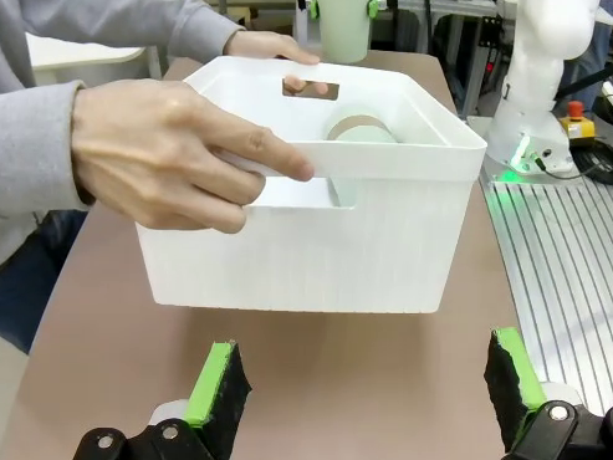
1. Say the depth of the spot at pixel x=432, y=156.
The spot at pixel x=432, y=156 sits about 29.1 cm away.
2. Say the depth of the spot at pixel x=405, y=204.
The spot at pixel x=405, y=204 sits about 32.0 cm away.
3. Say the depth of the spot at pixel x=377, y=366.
The spot at pixel x=377, y=366 sits about 47.8 cm away.
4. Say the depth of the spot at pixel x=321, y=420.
The spot at pixel x=321, y=420 sits about 43.7 cm away.
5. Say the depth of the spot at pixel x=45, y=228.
The spot at pixel x=45, y=228 sits about 66.8 cm away.
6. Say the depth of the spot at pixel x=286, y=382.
The spot at pixel x=286, y=382 sits about 46.7 cm away.
